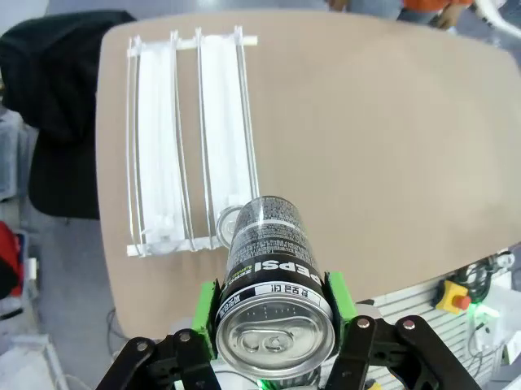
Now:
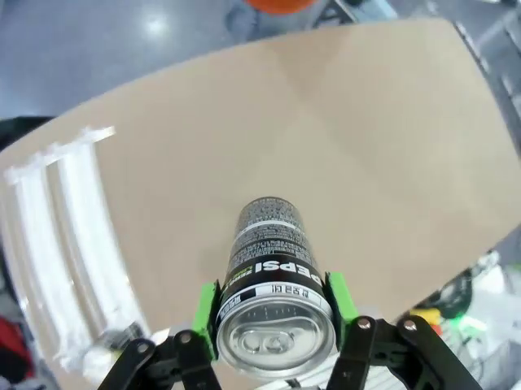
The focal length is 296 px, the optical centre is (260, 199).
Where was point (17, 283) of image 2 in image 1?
[105, 151]
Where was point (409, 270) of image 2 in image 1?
[464, 235]
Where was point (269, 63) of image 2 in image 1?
[394, 43]
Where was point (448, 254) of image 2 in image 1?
[489, 234]
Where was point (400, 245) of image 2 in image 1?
[462, 212]
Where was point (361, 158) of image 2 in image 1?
[447, 136]
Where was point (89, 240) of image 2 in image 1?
[220, 125]
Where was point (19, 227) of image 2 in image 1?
[133, 95]
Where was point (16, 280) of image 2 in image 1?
[105, 148]
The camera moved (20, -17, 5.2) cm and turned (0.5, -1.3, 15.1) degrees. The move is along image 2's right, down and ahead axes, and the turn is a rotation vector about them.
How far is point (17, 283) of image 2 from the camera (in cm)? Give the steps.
In image 1: (105, 151)
Lens distortion: too large to triangulate
Depth ≈ 41.5 cm
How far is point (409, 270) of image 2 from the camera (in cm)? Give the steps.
In image 1: (464, 235)
Lens distortion: too large to triangulate
Depth ≈ 49.0 cm
